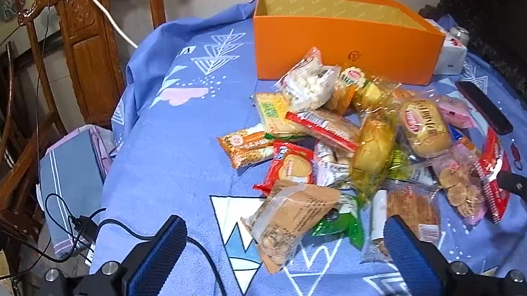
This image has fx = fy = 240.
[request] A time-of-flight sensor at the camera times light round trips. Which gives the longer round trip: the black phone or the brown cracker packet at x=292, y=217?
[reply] The black phone
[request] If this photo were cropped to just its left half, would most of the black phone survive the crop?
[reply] No
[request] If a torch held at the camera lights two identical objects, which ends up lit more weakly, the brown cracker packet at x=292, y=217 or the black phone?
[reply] The black phone
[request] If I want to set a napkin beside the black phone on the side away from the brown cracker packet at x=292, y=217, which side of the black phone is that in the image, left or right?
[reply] Right
